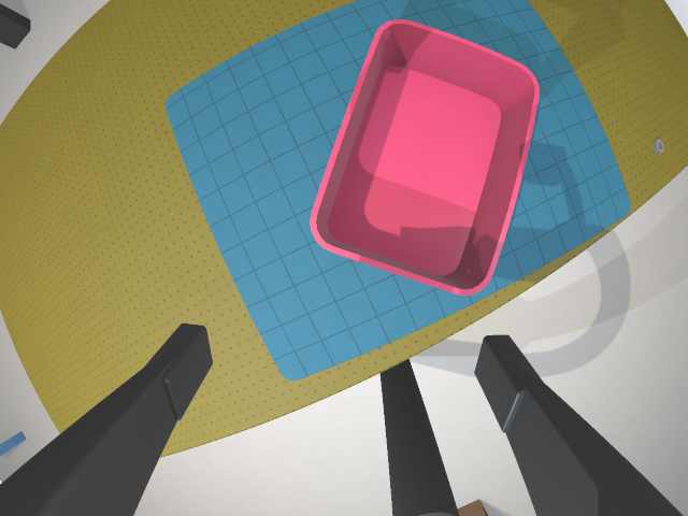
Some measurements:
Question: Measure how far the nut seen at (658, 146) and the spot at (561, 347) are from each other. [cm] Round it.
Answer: approximately 103 centimeters

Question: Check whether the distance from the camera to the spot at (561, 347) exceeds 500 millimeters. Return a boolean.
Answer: true

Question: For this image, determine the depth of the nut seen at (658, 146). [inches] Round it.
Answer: approximately 11 inches

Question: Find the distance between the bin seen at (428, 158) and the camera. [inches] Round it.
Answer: approximately 12 inches

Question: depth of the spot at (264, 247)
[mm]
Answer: approximately 314 millimeters

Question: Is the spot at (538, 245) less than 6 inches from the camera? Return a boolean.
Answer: false

